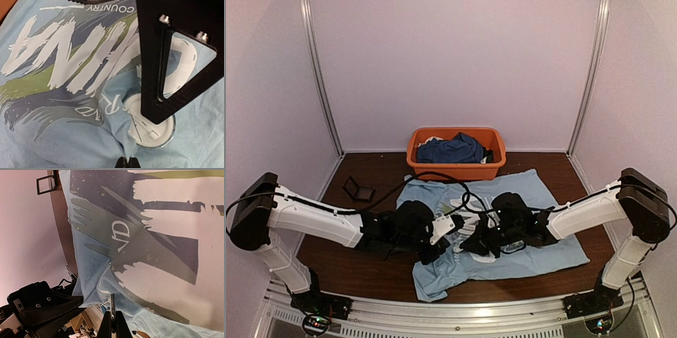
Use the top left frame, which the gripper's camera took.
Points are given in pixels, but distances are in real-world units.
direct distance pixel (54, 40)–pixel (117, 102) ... 15.5 cm
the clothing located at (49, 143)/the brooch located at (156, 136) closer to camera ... the brooch
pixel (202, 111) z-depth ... 15.0 cm
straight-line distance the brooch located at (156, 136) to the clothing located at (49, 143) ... 10.3 cm
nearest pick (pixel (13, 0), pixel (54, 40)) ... pixel (54, 40)
